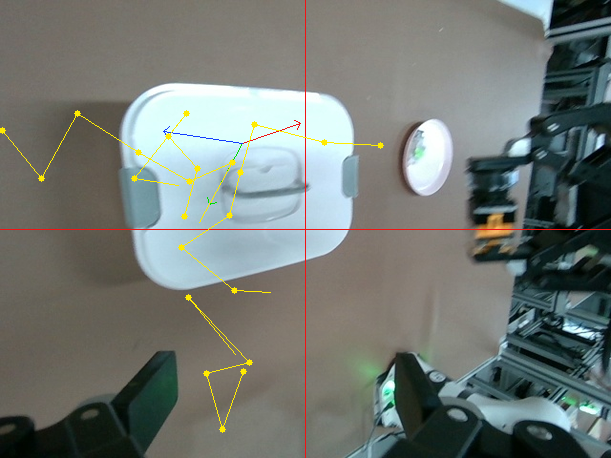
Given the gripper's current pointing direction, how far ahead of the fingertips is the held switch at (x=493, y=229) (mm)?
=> 201
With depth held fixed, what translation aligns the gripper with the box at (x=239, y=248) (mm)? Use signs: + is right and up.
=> -80, 14
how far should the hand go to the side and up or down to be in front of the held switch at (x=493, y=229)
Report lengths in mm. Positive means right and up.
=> 191, 48
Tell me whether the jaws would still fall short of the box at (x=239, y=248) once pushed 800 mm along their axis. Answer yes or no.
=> no
